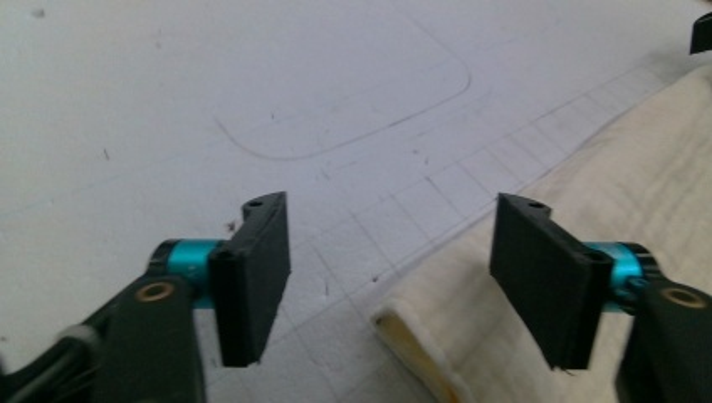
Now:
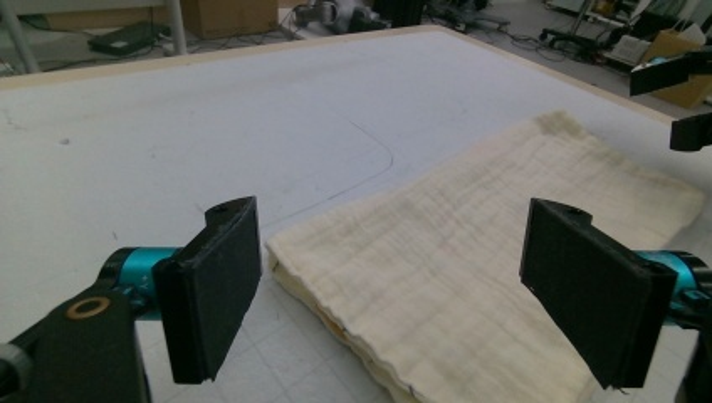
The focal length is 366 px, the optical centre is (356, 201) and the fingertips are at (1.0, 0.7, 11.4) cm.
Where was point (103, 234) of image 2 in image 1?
[91, 150]
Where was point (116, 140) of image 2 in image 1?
[108, 19]
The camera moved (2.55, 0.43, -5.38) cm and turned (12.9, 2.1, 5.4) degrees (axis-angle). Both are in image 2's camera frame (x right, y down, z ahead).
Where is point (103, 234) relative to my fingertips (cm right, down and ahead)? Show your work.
In image 1: (91, 150)
Lens distortion: small
Without the rotation = (91, 150) rotated by (-12.9, -2.1, -5.4) degrees = (70, 259)
Disparity in x = 70 − 103 = -33 px
Pixels from centre = 70 − 356 = -286 px
Depth = (focal length × move right − pixels from centre × move ahead) ÷ disparity = (366 × 2.55 − (-286) × (-5.38)) ÷ (-33) = (933.3 − 1538.68) ÷ (-33) = -605.38 ÷ (-33) = 18.3 cm
Right of the camera ≈ -12.8 cm
Down from the camera ≈ 1.7 cm
Offset = (right, down, depth) − fingertips = (-12.8, 1.7, 18.3) − (1.0, 0.7, 11.4) = (-13.8, 1.0, 6.9) cm
Would the fingertips close on that exact spot? no
